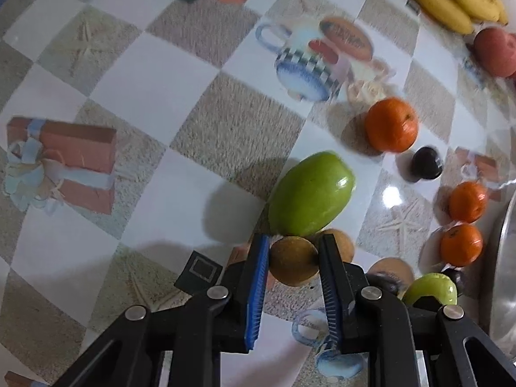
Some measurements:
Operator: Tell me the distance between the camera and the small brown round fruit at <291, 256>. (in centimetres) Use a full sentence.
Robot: From the lens, the small brown round fruit at <291, 256> is about 11.7 cm away.
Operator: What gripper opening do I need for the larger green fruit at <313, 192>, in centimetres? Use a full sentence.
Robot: The larger green fruit at <313, 192> is approximately 3.5 cm in width.
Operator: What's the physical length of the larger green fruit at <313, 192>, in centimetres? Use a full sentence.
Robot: Taking its longest dimension, the larger green fruit at <313, 192> measures about 5.2 cm.
